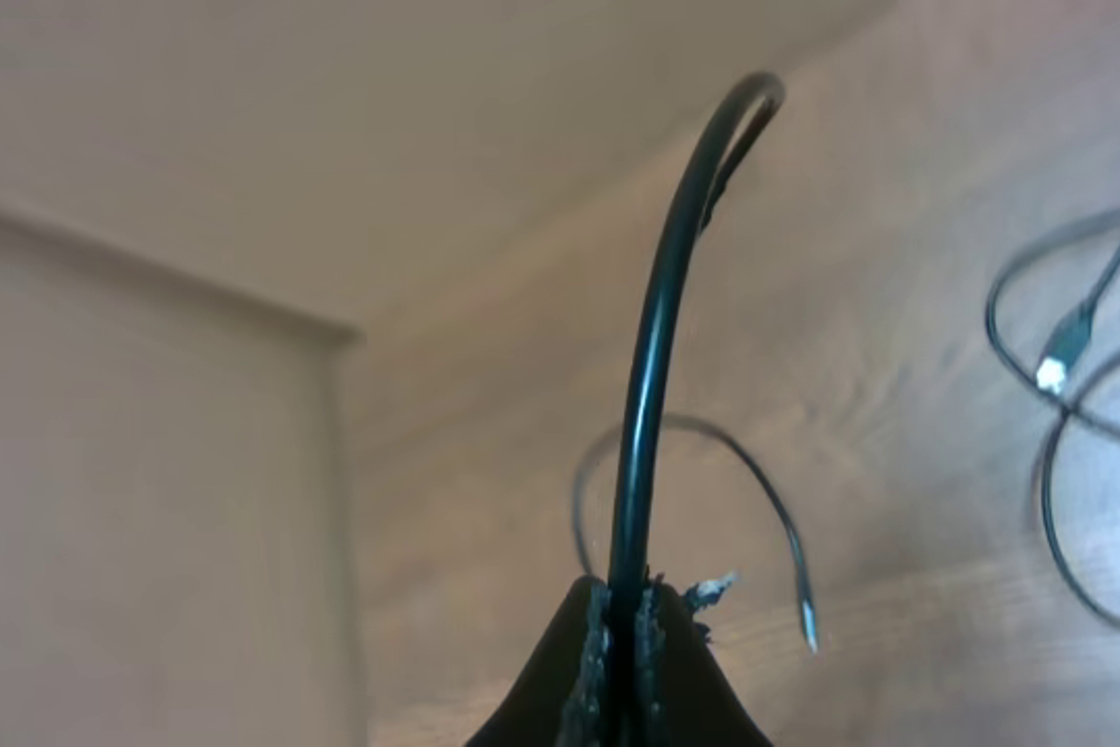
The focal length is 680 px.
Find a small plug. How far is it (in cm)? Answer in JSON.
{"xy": [1073, 333], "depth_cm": 38.0}
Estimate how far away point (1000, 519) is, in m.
0.380
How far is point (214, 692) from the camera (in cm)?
54.1
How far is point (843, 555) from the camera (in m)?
0.421
